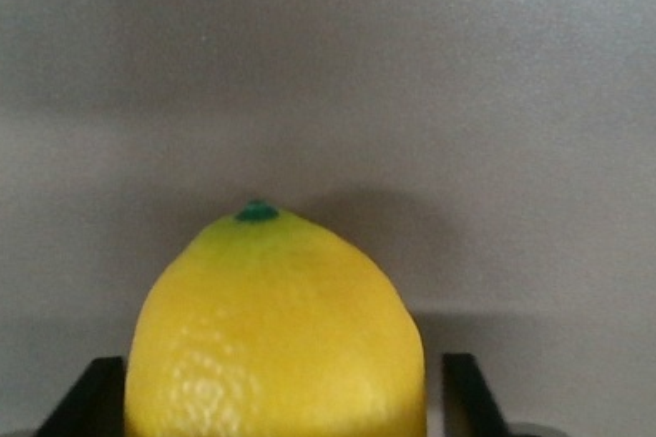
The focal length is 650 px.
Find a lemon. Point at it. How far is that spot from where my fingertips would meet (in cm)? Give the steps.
Where the fingertips would meet: at (284, 376), depth ≈ 16.4 cm
Lemon: at (276, 368), depth ≈ 11.4 cm
Forward = object depth − fingertip depth = 11.4 − 16.4 = -5.0 cm
Right of the fingertips ≈ 0.2 cm
Down from the fingertips ≈ -2.0 cm
Distance = √(forward² + right² + down²) = √((-5.0)² + 0.2² + (-2.0)²) = 5.4 cm
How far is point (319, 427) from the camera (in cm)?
11.2
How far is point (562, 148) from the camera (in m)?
0.150
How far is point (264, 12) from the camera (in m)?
0.145
